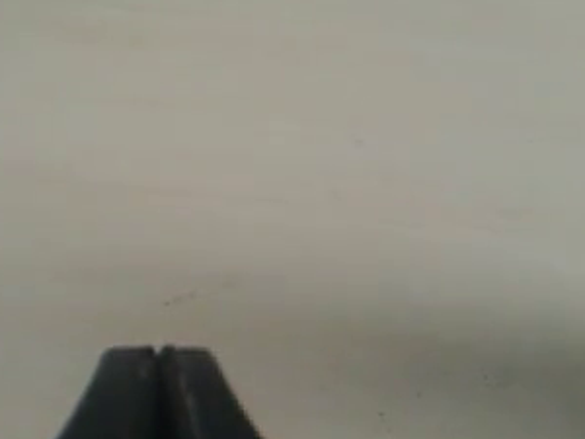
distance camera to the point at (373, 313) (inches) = 15.5
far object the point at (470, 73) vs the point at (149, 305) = point at (470, 73)
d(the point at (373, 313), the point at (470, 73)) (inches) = 8.5
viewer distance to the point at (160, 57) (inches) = 21.0
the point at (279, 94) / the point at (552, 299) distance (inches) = 7.1
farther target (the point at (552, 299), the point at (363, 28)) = point at (363, 28)
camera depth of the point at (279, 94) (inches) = 20.3
